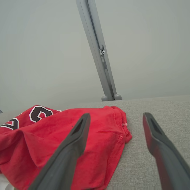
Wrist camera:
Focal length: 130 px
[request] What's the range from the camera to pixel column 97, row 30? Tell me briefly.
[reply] The depth is 58.6 centimeters.
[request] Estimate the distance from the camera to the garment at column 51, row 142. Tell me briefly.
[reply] About 21.0 centimeters.
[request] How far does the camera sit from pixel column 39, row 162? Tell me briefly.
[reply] It's roughly 17.4 centimeters from the lens.
